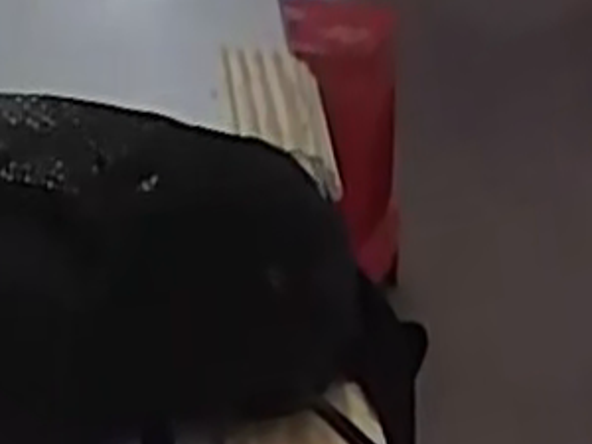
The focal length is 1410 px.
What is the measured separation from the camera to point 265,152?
0.478 m

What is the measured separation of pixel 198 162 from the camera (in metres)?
0.459

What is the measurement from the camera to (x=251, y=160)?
47.3 cm

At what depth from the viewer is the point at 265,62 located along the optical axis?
3.059ft

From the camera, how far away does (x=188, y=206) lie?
0.454 metres

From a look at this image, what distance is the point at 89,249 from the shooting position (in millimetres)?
453

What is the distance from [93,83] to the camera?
1.180 metres

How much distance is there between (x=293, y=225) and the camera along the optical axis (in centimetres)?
48.5

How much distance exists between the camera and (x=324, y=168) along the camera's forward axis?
78.4cm
